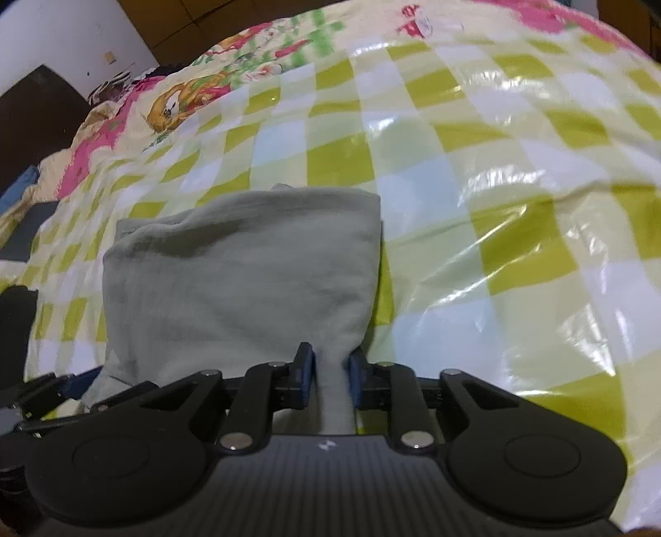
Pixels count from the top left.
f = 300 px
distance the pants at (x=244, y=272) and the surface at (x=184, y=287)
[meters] 0.039
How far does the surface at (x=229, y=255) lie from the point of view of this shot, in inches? 6.4
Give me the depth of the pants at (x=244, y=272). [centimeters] 15.9
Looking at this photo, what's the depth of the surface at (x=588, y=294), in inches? 4.7
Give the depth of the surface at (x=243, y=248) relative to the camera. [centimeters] 16.2
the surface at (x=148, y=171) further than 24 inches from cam no
